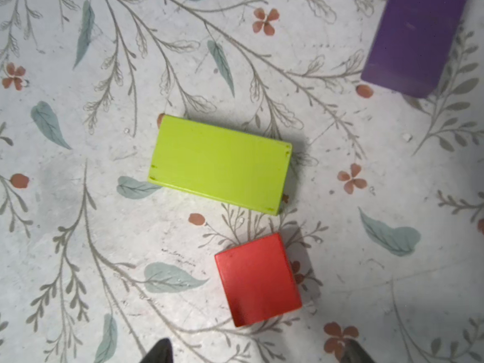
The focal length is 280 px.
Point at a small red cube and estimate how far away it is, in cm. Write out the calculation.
Location: (259, 279)
Endpoints: (224, 292), (291, 269)
Size in the image = sqrt((291 - 224)**2 + (292 - 269)**2) = 71 px
Real size ~ 2.9 cm
Depth = focal length * real size / size in the image = 280 * 2.9 / 71 = 11.4 cm
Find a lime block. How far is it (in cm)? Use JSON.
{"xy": [219, 164], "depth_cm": 12.1}
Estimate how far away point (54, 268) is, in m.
0.14
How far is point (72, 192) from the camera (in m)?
0.14
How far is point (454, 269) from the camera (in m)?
0.12
